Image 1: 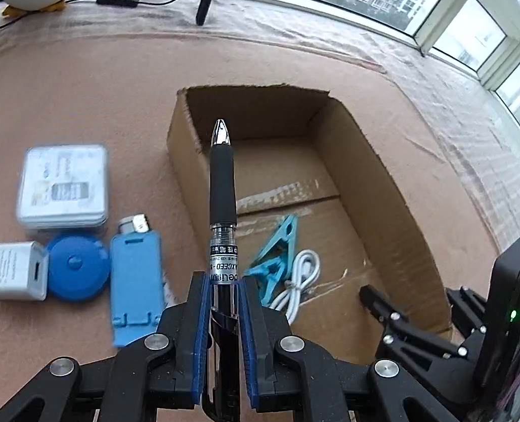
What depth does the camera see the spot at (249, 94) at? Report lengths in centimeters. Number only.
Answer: 25.4
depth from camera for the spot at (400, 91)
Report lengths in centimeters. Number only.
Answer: 55.2
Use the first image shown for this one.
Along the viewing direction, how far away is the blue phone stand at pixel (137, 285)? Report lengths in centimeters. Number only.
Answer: 18.9
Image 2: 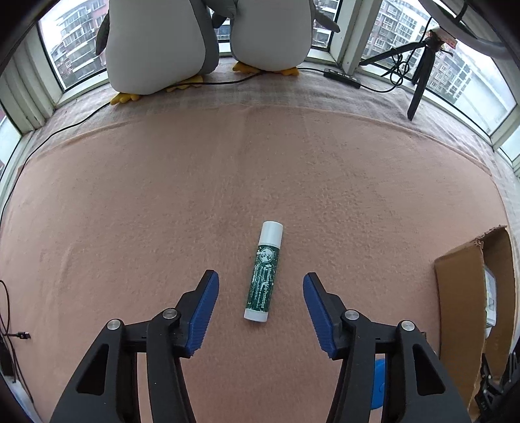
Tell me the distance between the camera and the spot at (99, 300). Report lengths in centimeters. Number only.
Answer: 12.1
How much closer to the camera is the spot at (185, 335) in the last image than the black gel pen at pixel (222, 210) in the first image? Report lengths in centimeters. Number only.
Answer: 5.9
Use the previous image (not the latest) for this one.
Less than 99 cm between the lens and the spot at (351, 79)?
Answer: yes
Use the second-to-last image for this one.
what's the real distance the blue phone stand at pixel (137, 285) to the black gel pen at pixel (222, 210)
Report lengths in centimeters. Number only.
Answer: 10.5
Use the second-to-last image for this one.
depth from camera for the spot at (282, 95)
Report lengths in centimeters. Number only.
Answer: 27.5
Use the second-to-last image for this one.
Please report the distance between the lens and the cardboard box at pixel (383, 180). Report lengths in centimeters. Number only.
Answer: 27.4
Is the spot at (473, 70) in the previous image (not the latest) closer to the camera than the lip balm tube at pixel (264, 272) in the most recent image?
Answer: no
